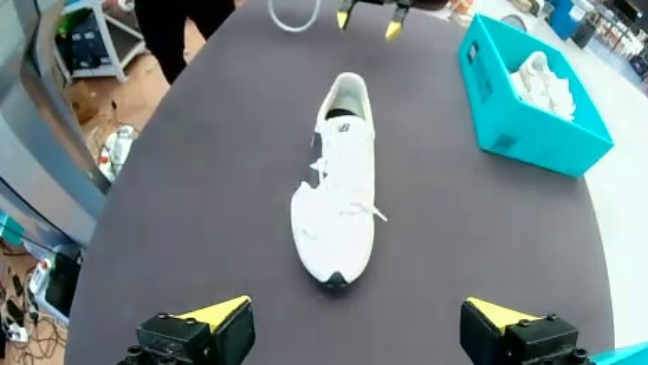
> Suppose the shoebox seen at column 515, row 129 is pushed on its left side, camera view. Does it slide toward the shoe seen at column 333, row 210?
no
> From the camera's view, a person staring at the shoebox hears 'look at the shoe'. Which way do they turn, left or right?
left
